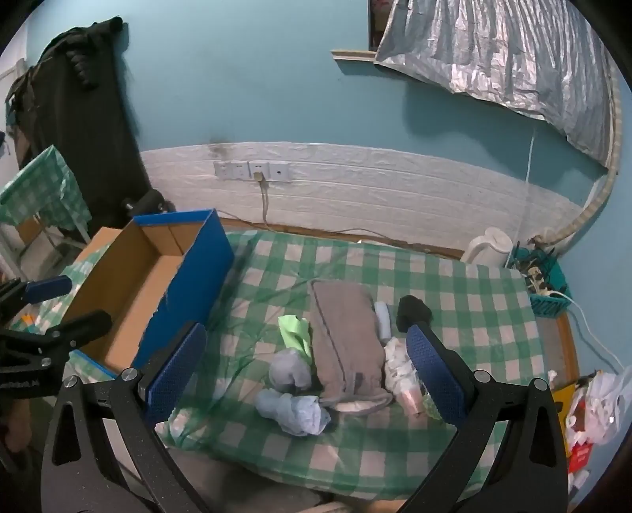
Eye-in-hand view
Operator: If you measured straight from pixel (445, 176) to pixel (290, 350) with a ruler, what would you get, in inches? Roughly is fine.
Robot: I get 29 inches.
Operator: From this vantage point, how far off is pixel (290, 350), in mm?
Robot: 292 millimetres.
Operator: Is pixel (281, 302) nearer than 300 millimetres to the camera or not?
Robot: no
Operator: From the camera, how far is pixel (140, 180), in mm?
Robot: The camera is 1031 millimetres from pixel (140, 180).
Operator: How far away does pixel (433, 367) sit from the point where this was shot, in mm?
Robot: Somewhere near 79 millimetres.
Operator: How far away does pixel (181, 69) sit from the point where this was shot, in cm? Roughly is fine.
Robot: Roughly 63 centimetres from the viewpoint.
